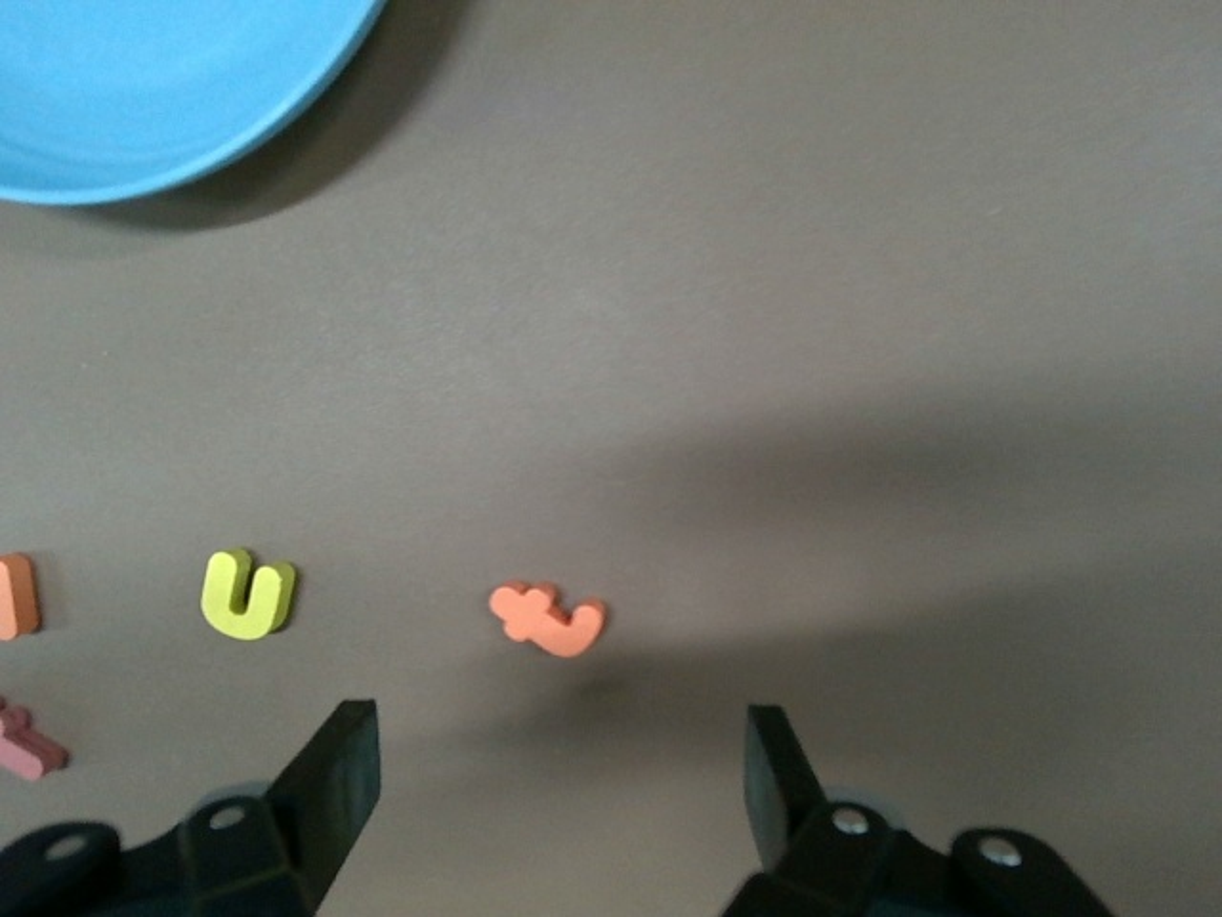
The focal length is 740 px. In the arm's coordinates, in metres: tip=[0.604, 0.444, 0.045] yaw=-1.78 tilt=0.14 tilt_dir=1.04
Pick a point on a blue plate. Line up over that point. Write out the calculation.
Blue plate: at (128, 96)
Going straight down, the gripper lands at: (598, 657)
Offset right in the image ≈ -0.128 m
Offset up in the image ≈ 0.161 m
Image right, in the arm's axes = (cos(yaw), sin(yaw)) = (cos(-1.78), sin(-1.78)) = (-0.208, -0.978)
Image up, in the arm's axes = (-sin(yaw), cos(yaw)) = (0.978, -0.208)
Move = offset right × image right + offset up × image up = -0.128 × (-0.208, -0.978) + 0.161 × (0.978, -0.208) = (0.184, 0.092) m
Goal = tip + move = (0.604, 0.444) + (0.184, 0.092) = (0.788, 0.536) m
Distance to move = √(0.184² + 0.092²) = 0.206 m
Lined up before the move (within 0.02 m)? 0.206 ≥ 0.02, so no
